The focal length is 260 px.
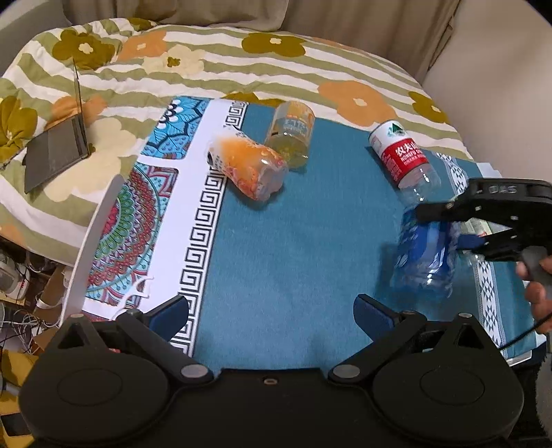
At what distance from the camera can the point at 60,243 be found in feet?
1.344

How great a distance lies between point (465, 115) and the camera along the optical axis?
33.11 inches

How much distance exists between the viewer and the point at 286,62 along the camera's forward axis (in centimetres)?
78.3

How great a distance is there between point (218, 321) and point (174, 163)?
206 mm

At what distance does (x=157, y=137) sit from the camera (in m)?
0.321

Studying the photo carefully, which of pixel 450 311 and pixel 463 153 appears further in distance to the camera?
pixel 463 153

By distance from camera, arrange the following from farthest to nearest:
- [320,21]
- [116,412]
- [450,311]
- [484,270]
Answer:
[320,21] → [484,270] → [450,311] → [116,412]

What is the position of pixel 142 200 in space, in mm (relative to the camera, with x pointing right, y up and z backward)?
(-154, 46, -278)

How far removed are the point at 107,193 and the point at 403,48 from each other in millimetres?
1597

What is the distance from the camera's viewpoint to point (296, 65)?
781mm

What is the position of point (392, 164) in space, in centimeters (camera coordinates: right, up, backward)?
(17.3, 10.8, -32.8)

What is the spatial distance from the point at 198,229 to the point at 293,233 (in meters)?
0.107

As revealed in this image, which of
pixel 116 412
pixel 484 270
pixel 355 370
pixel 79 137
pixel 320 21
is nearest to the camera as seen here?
pixel 116 412

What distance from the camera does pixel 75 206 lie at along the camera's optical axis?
1.446 ft

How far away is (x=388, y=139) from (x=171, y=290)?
344 millimetres

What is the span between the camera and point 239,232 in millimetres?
283

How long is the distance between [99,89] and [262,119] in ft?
2.367

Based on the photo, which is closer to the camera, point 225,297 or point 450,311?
point 225,297

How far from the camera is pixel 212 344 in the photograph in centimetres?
22.8

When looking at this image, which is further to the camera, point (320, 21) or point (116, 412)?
point (320, 21)

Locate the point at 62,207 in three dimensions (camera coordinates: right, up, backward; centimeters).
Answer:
(-46.7, 7.1, -43.4)

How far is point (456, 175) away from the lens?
40.4 centimetres

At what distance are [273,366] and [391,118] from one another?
0.844 metres
